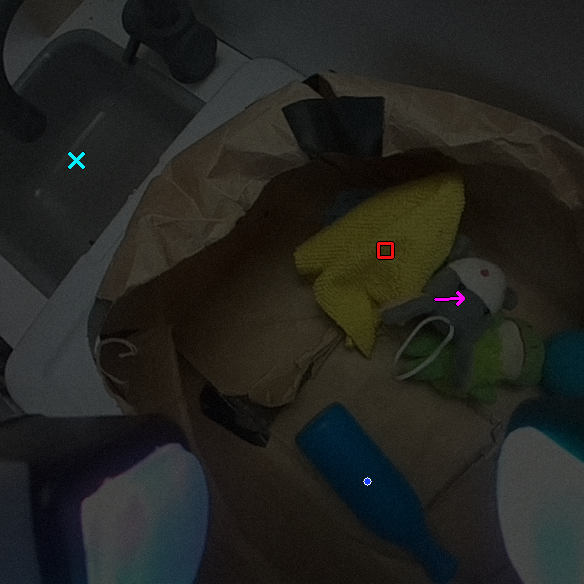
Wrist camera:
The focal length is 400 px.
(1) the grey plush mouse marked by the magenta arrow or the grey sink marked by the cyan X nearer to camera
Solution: grey plush mouse
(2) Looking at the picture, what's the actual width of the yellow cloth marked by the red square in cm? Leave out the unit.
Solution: 5.4
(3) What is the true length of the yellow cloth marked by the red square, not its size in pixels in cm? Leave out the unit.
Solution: 8.7
